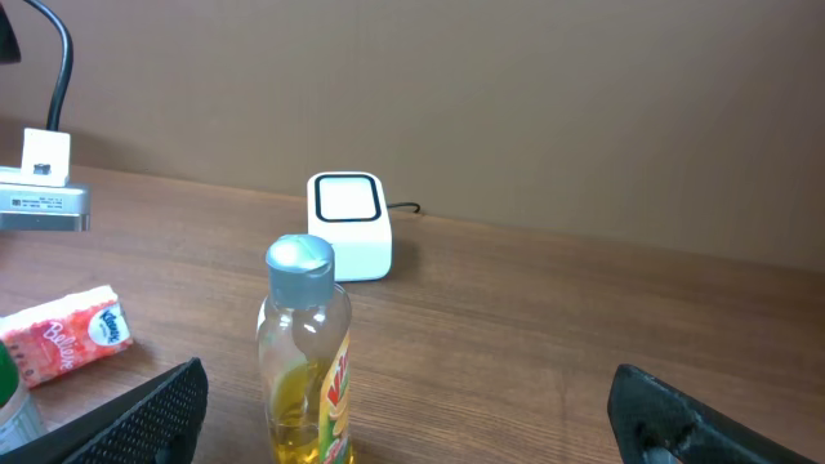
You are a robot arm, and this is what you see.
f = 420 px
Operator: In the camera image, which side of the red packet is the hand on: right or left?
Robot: right
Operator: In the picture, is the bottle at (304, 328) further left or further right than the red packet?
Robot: right
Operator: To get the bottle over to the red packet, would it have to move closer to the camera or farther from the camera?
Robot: farther
